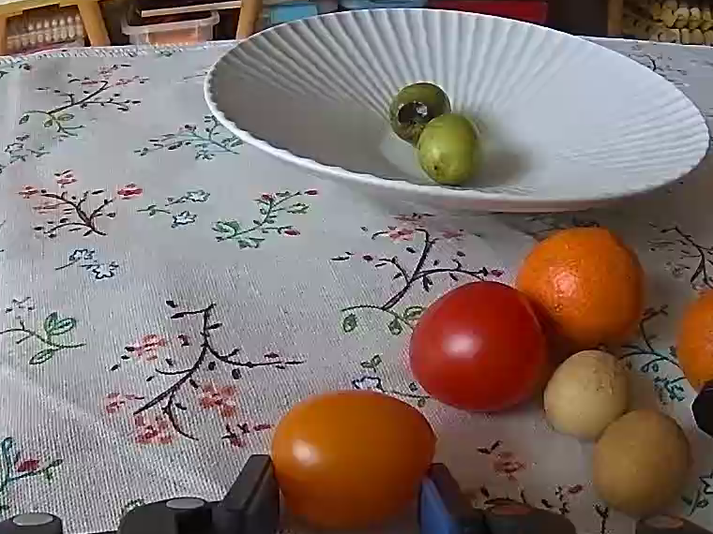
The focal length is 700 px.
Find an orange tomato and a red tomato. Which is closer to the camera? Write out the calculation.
Orange tomato: pixel (355, 454), depth ≈ 14.1 cm
Red tomato: pixel (479, 345), depth ≈ 17.8 cm
Depths: 14.1 < 17.8
Closer to the camera: orange tomato
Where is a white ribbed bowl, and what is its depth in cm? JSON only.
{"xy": [579, 125], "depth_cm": 30.1}
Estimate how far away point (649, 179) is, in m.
0.230
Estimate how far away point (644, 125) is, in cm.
27.9
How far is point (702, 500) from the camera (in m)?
0.166
